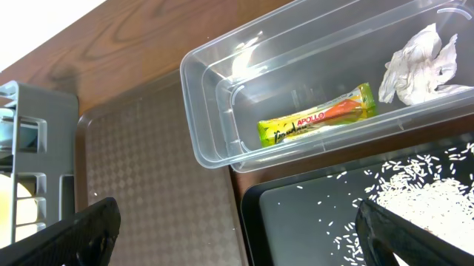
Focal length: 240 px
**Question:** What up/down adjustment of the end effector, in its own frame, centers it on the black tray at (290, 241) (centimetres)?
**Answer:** 16.7 centimetres down

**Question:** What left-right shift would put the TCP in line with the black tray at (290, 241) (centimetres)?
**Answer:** 6.6 centimetres to the right

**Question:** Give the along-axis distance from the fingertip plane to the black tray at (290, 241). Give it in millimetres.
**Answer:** 135 millimetres

